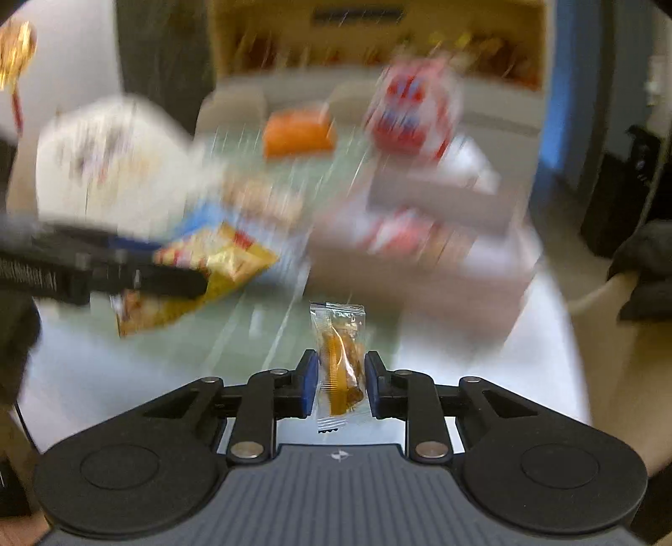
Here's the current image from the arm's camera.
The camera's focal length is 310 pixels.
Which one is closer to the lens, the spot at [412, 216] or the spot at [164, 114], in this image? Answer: the spot at [412, 216]
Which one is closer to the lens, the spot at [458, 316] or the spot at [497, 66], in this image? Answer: the spot at [458, 316]
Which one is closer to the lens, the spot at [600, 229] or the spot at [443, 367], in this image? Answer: the spot at [443, 367]
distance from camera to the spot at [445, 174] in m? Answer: 0.381 m
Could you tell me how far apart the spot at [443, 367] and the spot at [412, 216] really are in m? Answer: 0.237 m
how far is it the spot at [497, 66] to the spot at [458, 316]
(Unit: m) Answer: 1.591 m
